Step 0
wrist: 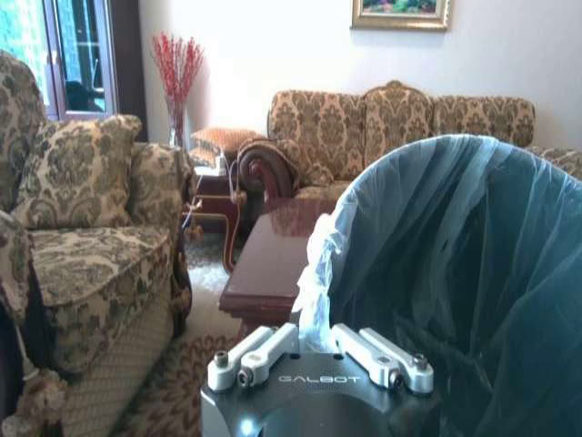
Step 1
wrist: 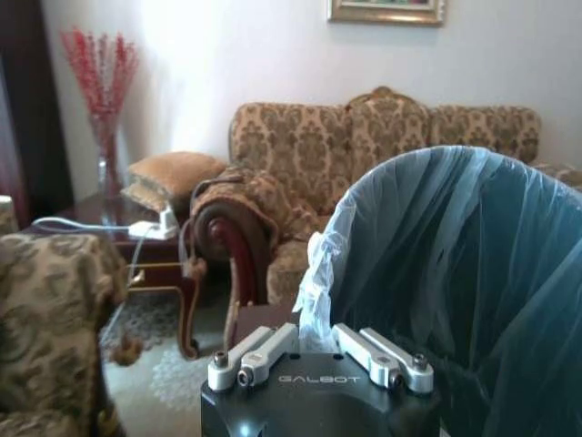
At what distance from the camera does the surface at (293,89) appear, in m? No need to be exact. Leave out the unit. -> 2.0
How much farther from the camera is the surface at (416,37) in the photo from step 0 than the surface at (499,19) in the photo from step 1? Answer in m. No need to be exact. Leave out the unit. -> 0.4
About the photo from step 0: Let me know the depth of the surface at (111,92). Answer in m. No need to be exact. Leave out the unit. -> 2.2
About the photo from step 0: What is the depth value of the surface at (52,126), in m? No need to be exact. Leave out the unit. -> 1.2
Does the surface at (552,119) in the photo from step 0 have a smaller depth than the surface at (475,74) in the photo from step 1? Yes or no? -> no
